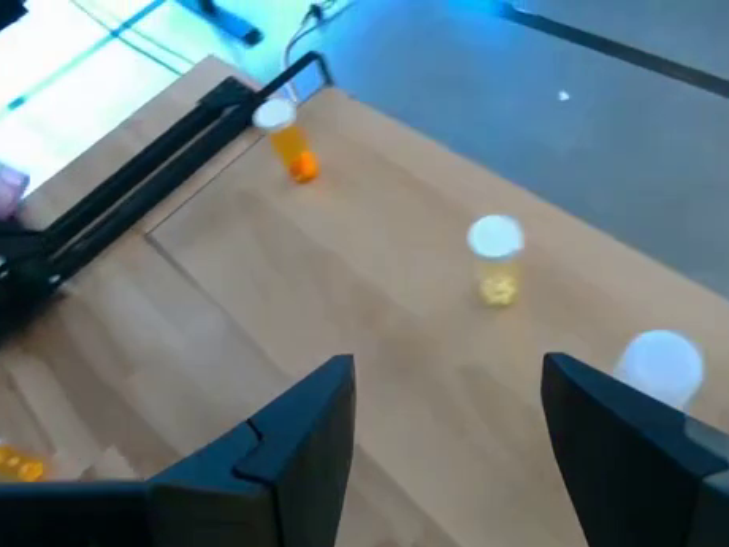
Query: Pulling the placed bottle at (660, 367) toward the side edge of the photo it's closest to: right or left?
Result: Right
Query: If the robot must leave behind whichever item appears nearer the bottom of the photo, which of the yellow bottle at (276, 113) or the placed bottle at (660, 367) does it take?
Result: The yellow bottle
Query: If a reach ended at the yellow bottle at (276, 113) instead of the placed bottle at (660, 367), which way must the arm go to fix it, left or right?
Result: Right
